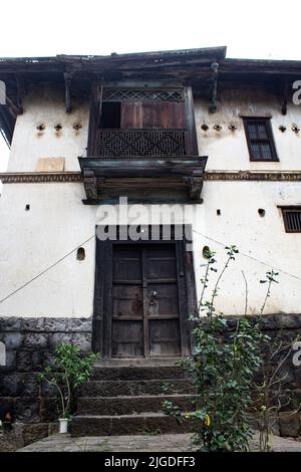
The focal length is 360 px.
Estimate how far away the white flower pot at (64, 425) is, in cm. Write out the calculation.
Edges: (63, 417), (63, 434)
True span: about 23.5 cm
Span in the image = 434 - 417 = 17 px
Distance = focal length * true span / span in the image = 360 * 23.5 / 17 = 497.6 cm
